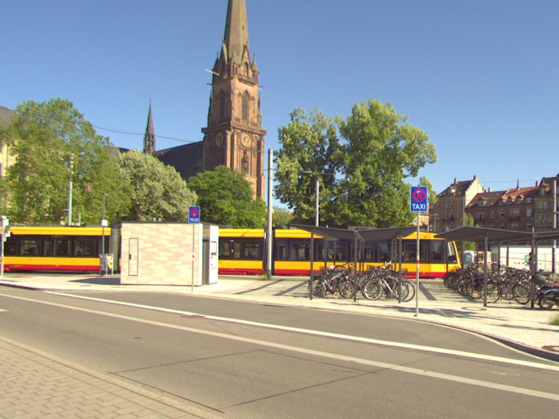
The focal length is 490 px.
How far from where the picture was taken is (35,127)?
212 feet

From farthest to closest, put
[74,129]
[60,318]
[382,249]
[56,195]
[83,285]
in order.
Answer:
[74,129]
[56,195]
[382,249]
[83,285]
[60,318]

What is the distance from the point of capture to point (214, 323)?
1125 centimetres

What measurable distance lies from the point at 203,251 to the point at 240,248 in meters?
10.1

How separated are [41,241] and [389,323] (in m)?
32.3

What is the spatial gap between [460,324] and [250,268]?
24132 millimetres

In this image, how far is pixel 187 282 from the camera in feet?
73.4

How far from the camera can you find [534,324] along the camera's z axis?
1123 centimetres

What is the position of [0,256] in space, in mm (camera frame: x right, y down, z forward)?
(-17418, 2942, 32486)

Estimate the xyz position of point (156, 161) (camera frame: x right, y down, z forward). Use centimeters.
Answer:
(-1838, -699, 7670)

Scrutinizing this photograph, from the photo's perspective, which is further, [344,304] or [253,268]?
[253,268]

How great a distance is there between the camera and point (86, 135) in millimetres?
68108

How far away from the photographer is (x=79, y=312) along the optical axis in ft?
43.4

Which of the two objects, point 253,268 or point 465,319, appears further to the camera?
point 253,268

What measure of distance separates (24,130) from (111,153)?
11987 millimetres

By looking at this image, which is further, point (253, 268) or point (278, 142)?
point (278, 142)

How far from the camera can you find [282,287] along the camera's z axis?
2327 cm

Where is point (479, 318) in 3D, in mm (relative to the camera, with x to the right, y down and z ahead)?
(5148, 2724, 12172)

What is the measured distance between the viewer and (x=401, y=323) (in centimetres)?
1081

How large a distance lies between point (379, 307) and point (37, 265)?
97.7ft

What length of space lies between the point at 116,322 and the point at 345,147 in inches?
2362

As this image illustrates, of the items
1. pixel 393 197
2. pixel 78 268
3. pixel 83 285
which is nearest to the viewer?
pixel 83 285

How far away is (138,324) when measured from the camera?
35.3ft
